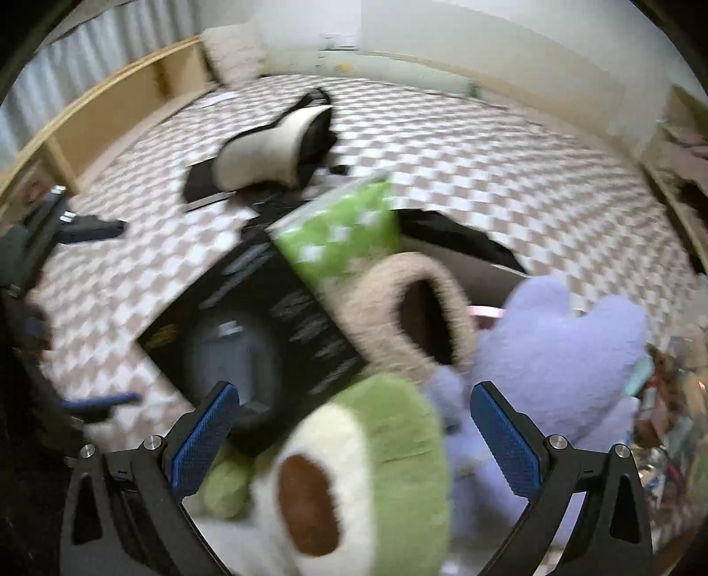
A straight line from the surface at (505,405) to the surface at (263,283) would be 13.9 centimetres long.
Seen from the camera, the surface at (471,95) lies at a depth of 76.6 centimetres.
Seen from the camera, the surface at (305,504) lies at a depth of 11.6 centimetres.
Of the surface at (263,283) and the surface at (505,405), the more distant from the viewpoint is the surface at (263,283).
